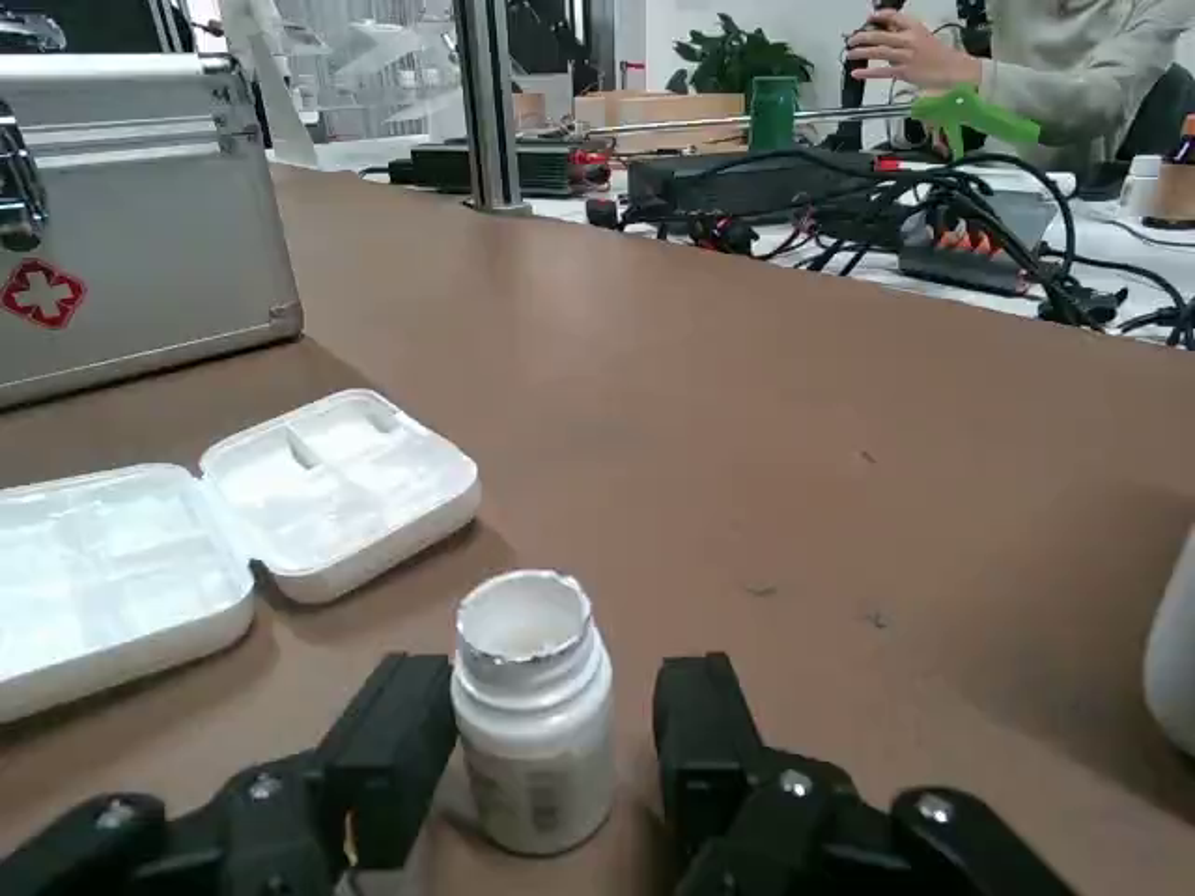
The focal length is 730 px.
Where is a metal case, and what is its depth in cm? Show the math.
Position in the image: (146, 262)
Edge pixels: (151, 55), (151, 370)
Apparent size = 370 - 55 = 315 px
Physical size ≈ 15.9 cm
Depth = focal length * physical size / apparent size = 730 * 15.9 / 315 = 36.8 cm
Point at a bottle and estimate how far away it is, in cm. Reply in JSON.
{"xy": [533, 676], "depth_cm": 13.1}
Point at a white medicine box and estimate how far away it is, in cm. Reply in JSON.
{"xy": [126, 579], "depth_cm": 21.9}
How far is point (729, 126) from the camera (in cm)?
120.6
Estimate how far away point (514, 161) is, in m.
0.79
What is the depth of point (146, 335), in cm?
39.0
